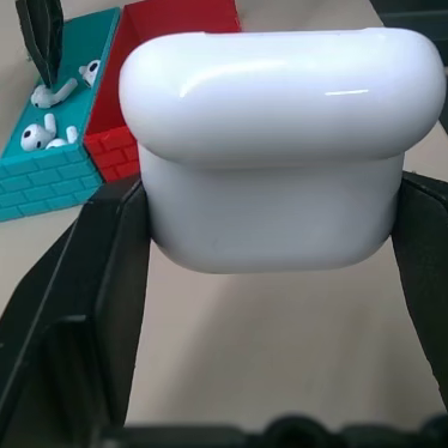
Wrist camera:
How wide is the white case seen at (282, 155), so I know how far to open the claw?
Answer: 47 millimeters.
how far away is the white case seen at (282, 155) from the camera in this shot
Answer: 73 millimeters.
